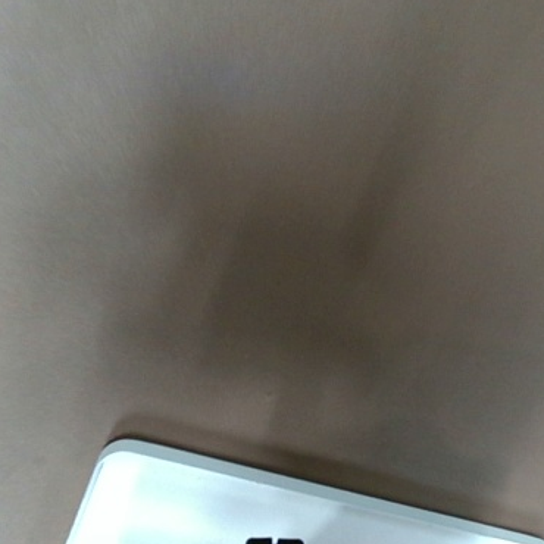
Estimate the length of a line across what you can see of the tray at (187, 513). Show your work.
Actual span ≈ 19.9 cm
Edges: (68, 538), (490, 526)
Span in pixels = √((490 - 68)² + (538 - 526)²) = 422 px
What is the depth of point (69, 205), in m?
0.177
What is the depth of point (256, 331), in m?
0.211
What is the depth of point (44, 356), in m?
0.199
